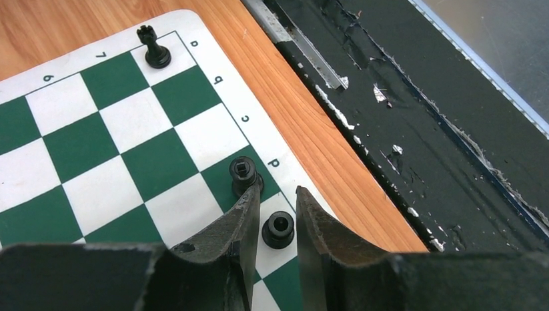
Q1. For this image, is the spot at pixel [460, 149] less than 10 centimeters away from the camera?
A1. No.

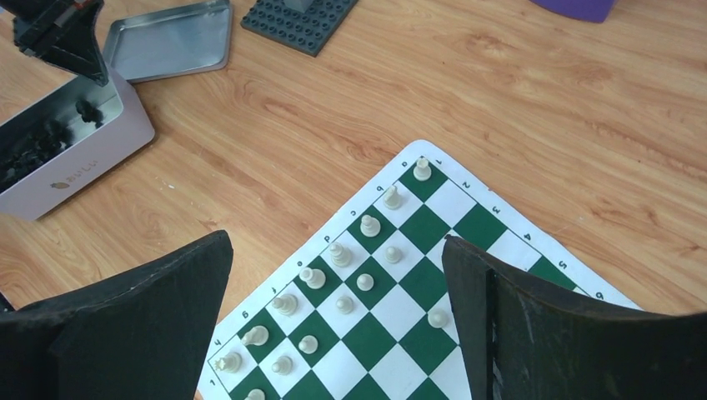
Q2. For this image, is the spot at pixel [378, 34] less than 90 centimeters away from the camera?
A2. Yes.

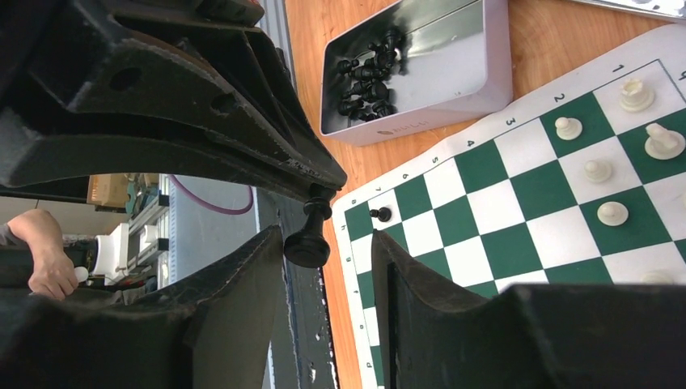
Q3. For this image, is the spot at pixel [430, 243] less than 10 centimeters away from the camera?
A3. No.

